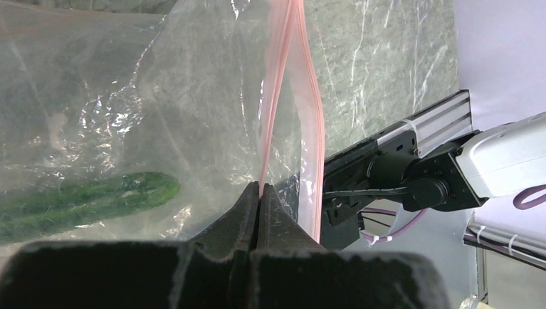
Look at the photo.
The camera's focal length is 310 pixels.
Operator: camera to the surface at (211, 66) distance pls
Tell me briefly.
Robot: It's about 295 mm away.
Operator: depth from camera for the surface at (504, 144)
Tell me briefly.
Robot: It's roughly 265 mm from the lens.
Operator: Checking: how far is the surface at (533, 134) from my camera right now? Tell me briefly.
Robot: Looks like 246 mm.
